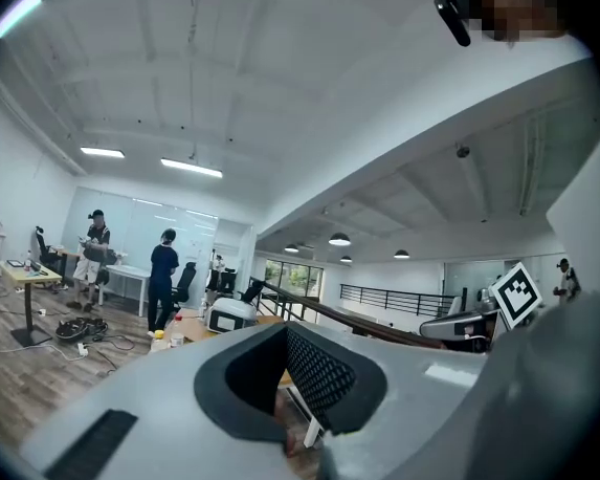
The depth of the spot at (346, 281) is 836.1 cm.
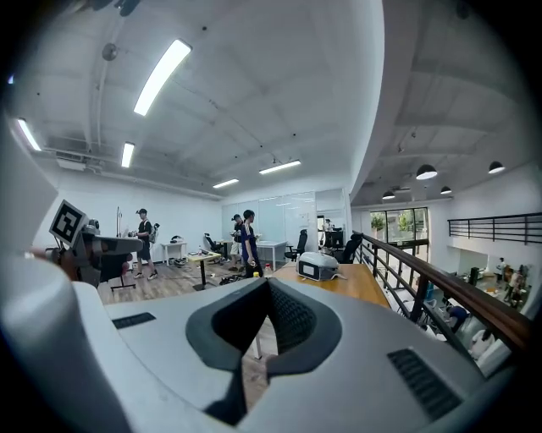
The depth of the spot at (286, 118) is 265.4 cm.
